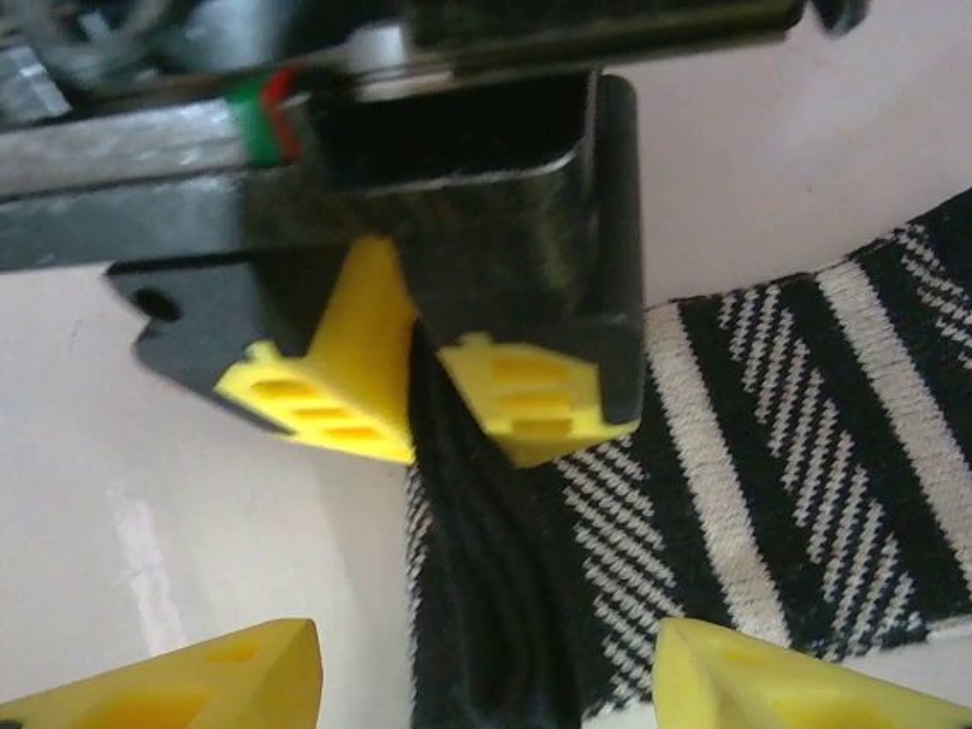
Input: How far ahead of the fingertips, along the approach axis, is the black-and-white striped fabric sock at 819,485? [inches]
Output: 2.5 inches
Input: So is the black-and-white striped fabric sock at 819,485 left of the fingers, or right of them?
Output: Right
